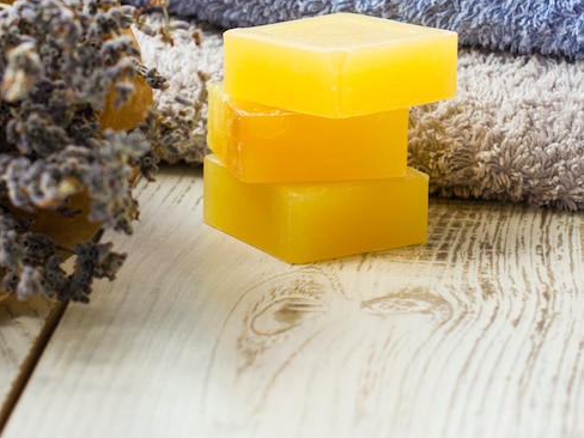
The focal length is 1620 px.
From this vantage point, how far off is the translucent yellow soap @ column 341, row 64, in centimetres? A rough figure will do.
50cm
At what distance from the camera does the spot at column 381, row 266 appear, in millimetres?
519mm
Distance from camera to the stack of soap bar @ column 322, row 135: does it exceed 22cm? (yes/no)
yes
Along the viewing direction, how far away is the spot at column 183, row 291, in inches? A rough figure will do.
20in
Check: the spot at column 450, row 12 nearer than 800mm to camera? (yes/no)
yes
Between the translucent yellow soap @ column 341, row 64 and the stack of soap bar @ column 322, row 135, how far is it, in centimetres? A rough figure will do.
3cm
